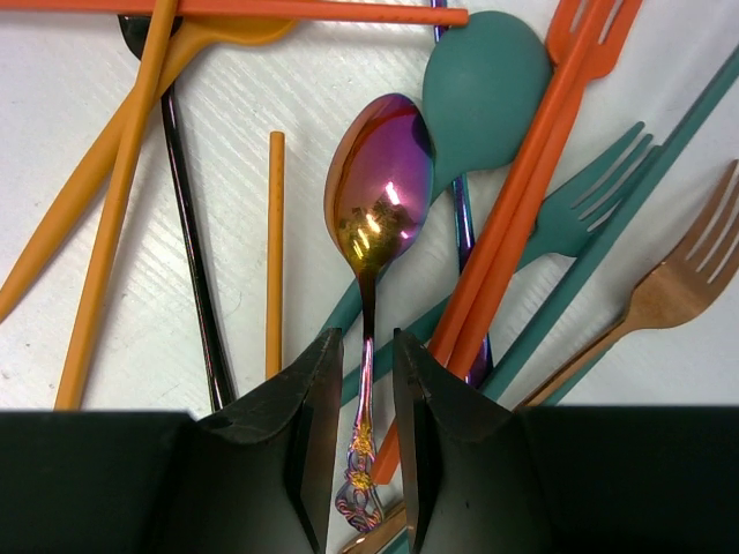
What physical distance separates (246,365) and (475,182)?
0.103 m

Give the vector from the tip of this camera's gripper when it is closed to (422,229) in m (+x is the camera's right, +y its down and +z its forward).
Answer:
(0.019, -0.036, 0.003)

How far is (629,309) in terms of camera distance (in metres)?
0.149

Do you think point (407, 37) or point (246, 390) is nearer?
point (407, 37)

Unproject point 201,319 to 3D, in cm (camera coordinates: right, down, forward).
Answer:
(-5.7, 1.5, 15.9)

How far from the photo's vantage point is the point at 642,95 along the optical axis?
5.49 inches

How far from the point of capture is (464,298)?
147 millimetres

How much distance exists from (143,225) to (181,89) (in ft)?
0.153

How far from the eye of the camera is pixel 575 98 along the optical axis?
13.5 cm

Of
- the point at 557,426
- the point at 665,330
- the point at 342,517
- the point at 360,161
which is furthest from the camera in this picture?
the point at 342,517

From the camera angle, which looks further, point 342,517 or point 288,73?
point 342,517

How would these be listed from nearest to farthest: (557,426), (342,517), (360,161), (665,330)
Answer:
(557,426), (360,161), (665,330), (342,517)

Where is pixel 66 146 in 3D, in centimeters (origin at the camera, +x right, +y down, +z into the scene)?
(-9.8, -4.2, 14.7)

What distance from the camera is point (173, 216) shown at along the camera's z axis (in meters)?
0.153

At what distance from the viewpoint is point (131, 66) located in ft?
0.459

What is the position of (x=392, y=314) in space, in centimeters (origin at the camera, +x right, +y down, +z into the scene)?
(0.9, 1.4, 16.0)

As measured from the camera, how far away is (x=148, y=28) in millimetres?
135

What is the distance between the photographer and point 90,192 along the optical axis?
0.487 feet

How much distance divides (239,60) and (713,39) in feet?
0.469

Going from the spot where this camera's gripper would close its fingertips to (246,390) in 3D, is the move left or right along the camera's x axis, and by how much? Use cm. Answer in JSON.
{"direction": "left", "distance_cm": 4.4}

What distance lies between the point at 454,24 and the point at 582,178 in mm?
60

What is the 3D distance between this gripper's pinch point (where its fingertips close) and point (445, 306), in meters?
0.031

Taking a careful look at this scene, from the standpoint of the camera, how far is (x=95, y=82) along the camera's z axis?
141 mm

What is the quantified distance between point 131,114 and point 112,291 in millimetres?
63

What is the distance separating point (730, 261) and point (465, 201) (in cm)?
8.7

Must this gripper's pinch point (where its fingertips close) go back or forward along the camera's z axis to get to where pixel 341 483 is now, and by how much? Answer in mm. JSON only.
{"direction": "forward", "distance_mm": 31}
